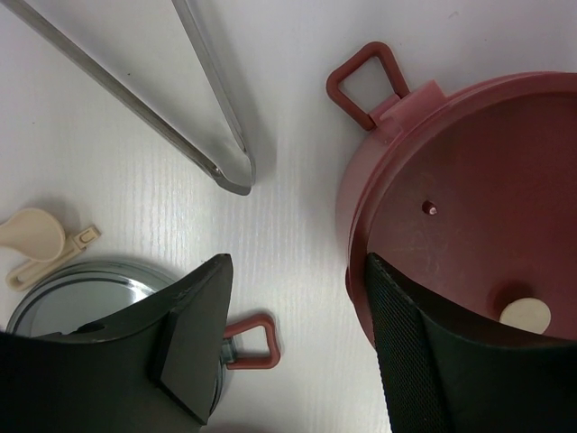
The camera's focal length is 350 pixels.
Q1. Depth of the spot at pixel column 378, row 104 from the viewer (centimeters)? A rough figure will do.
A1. 20

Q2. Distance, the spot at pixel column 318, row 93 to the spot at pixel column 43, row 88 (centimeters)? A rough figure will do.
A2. 16

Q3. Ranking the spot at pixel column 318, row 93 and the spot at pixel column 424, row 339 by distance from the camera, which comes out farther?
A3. spot at pixel column 318, row 93

